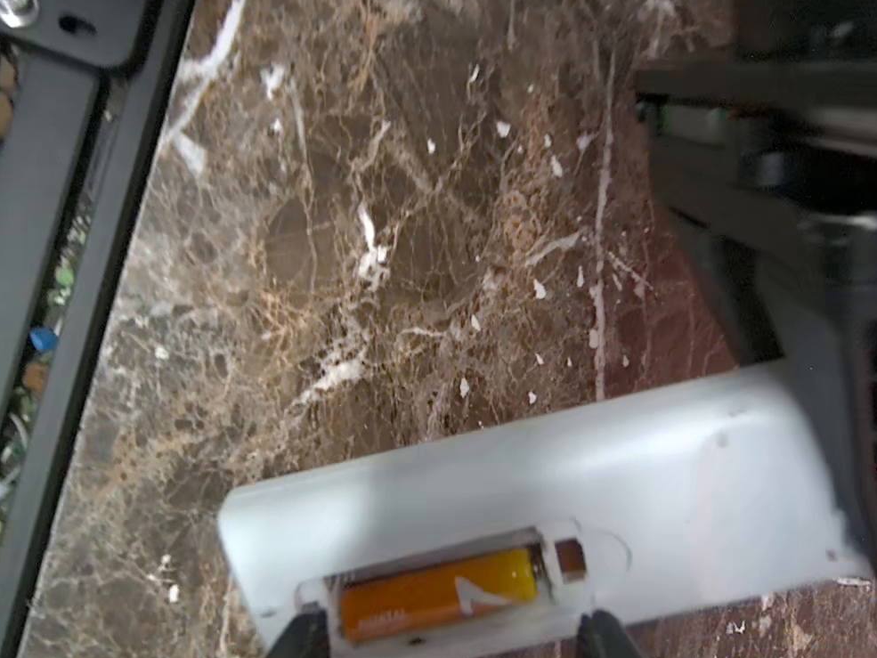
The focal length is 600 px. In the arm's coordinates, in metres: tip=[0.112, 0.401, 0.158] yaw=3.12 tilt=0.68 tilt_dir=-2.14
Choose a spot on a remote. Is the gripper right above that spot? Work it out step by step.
Remote: at (618, 482)
Going straight down, the gripper lands at: (377, 576)
Gap right in the image ≈ 0.042 m
Gap up in the image ≈ 0.020 m
Image right, in the arm's axes = (cos(yaw), sin(yaw)) = (cos(3.12), sin(3.12)) = (-1.000, 0.022)
Image up, in the arm's axes = (-sin(yaw), cos(yaw)) = (-0.022, -1.000)
Move = gap right × image right + gap up × image up = 0.042 × (-1.000, 0.022) + 0.020 × (-0.022, -1.000) = (-0.042, -0.019) m
Goal = tip + move = (0.112, 0.401) + (-0.042, -0.019) = (0.070, 0.382) m
Distance to move = √((-0.042)² + (-0.019)²) = 0.046 m
Lined up (within 0.02 m)? 0.046 ≥ 0.02, so no
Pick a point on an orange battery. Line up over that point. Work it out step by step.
Orange battery: at (438, 597)
Going straight down, the gripper lands at: (377, 576)
Gap right in the image ≈ 0.013 m
Gap up in the image ≈ -0.004 m
Image right, in the arm's axes = (cos(yaw), sin(yaw)) = (cos(3.12), sin(3.12)) = (-1.000, 0.022)
Image up, in the arm's axes = (-sin(yaw), cos(yaw)) = (-0.022, -1.000)
Move = gap right × image right + gap up × image up = 0.013 × (-1.000, 0.022) + (-0.004) × (-0.022, -1.000) = (-0.013, 0.004) m
Goal = tip + move = (0.112, 0.401) + (-0.013, 0.004) = (0.099, 0.405) m
Distance to move = √((-0.013)² + 0.004²) = 0.014 m
Lined up to begin with (within 0.02 m)? 0.014 < 0.02, so yes
